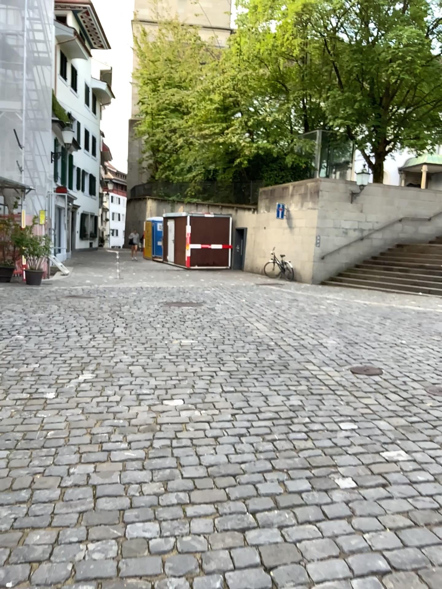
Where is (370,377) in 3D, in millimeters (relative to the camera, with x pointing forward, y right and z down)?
(4605, 1387, 790)

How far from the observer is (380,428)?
11.1 feet

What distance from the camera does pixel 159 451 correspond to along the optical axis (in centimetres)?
297

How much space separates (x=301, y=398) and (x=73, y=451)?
6.08 feet

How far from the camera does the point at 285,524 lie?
7.36ft

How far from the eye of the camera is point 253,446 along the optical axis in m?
3.06

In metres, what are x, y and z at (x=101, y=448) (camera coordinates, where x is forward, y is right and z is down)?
(2.98, -0.73, 0.94)

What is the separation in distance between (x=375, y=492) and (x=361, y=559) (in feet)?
1.81

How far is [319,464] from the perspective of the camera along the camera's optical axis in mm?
2814

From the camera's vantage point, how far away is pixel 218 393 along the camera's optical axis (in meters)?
4.07

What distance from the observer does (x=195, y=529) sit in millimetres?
2205

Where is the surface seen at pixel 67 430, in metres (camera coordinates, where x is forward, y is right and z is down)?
(3.24, -1.02, 0.90)

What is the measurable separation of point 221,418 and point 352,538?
58.6 inches

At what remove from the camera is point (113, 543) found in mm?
2105

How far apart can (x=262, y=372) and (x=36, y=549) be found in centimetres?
291

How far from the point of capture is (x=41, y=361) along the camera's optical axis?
4.84m
